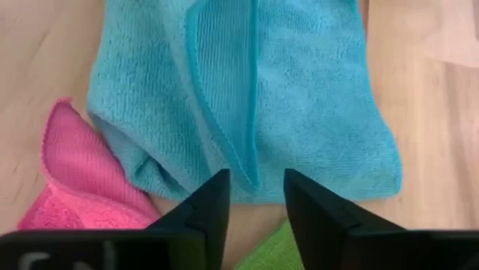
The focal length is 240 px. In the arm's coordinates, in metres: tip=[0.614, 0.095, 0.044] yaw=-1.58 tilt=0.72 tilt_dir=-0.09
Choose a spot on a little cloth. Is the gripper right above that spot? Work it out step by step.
Little cloth: pixel (275, 256)
Going straight down, the gripper lands at: (251, 188)
Gap right in the picture: about 0.012 m
Gap up in the picture: about -0.035 m
Picture right, in the arm's axes = (cos(yaw), sin(yaw)) = (cos(-1.58), sin(-1.58)) = (-0.009, -1.000)
Picture up, in the arm's axes = (-sin(yaw), cos(yaw)) = (1.000, -0.009)
Move = gap right * picture right + gap up * picture up = 0.012 * (-0.009, -1.000) + (-0.035) * (1.000, -0.009) = (-0.035, -0.012) m
Target = tip + move = (0.614, 0.095) + (-0.035, -0.012) = (0.579, 0.083) m
Length of the move = sqrt((-0.035)^2 + (-0.012)^2) = 0.037 m
Lined up (within 0.02 m)? 0.037 >= 0.02, so no
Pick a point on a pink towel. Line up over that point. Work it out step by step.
Pink towel: pixel (88, 199)
Going straight down, the gripper lands at: (251, 188)
Gap right in the picture: about -0.084 m
Gap up in the picture: about -0.009 m
Picture right, in the arm's axes = (cos(yaw), sin(yaw)) = (cos(-1.58), sin(-1.58)) = (-0.009, -1.000)
Picture up, in the arm's axes = (-sin(yaw), cos(yaw)) = (1.000, -0.009)
Move = gap right * picture right + gap up * picture up = -0.084 * (-0.009, -1.000) + (-0.009) * (1.000, -0.009) = (-0.008, 0.084) m
Target = tip + move = (0.614, 0.095) + (-0.008, 0.084) = (0.606, 0.179) m
Length of the move = sqrt((-0.008)^2 + 0.084^2) = 0.084 m
Lined up before moving (within 0.02 m)? 0.084 >= 0.02, so no
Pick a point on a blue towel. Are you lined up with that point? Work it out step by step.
Blue towel: pixel (230, 87)
Going straight down, the gripper lands at: (251, 188)
Gap right in the picture: about -0.014 m
Gap up in the picture: about 0.064 m
Picture right, in the arm's axes = (cos(yaw), sin(yaw)) = (cos(-1.58), sin(-1.58)) = (-0.009, -1.000)
Picture up, in the arm's axes = (-sin(yaw), cos(yaw)) = (1.000, -0.009)
Move = gap right * picture right + gap up * picture up = -0.014 * (-0.009, -1.000) + 0.064 * (1.000, -0.009) = (0.064, 0.013) m
Target = tip + move = (0.614, 0.095) + (0.064, 0.013) = (0.678, 0.108) m
Length of the move = sqrt(0.064^2 + 0.013^2) = 0.065 m
Lined up (within 0.02 m)? 0.065 >= 0.02, so no
